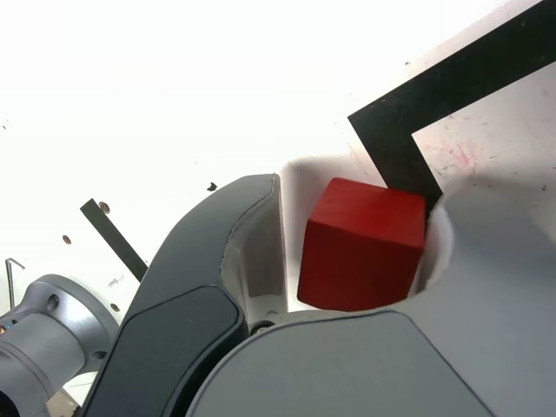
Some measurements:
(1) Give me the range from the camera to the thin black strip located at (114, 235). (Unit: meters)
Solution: Around 0.233 meters.
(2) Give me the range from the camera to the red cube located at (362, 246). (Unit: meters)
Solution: Around 0.113 meters.
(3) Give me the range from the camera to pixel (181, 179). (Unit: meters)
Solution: Around 0.186 meters.
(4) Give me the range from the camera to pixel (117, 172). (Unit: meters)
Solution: Around 0.203 meters.
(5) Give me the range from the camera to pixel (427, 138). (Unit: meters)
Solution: Around 0.130 meters.
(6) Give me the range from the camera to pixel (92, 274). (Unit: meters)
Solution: Around 0.268 meters.
